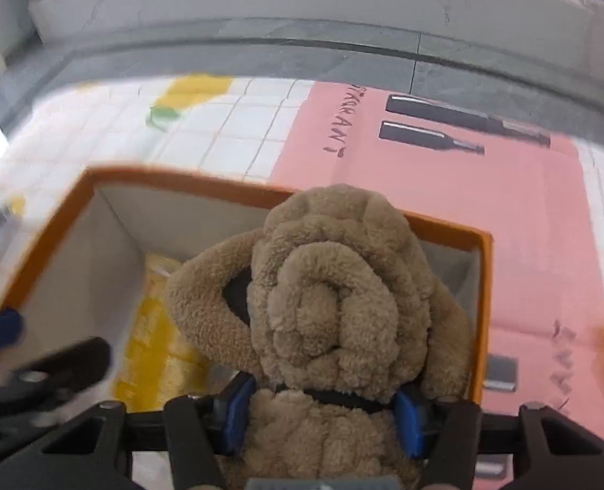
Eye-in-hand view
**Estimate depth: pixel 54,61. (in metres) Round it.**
1.57

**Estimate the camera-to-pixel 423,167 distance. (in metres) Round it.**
0.34

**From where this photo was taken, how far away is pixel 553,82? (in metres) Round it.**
1.13

